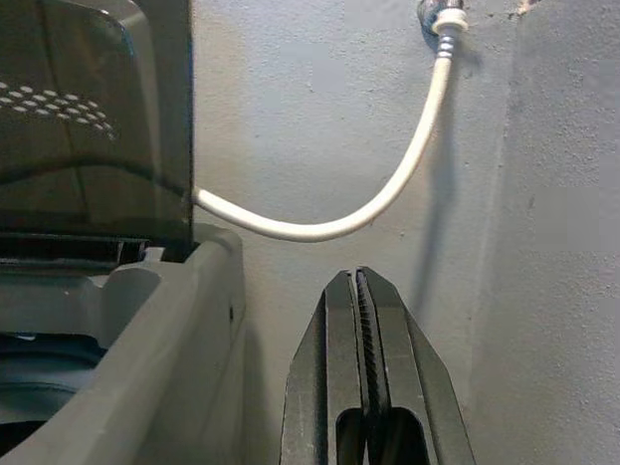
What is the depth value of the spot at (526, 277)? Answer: 46.5 centimeters.
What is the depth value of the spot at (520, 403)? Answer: 46.6 centimeters.
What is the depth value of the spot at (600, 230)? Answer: 35.7 centimeters.
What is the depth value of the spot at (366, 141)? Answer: 52.4 centimeters.
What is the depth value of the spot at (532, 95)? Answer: 46.3 centimeters.
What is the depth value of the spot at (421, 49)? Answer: 50.0 centimeters.
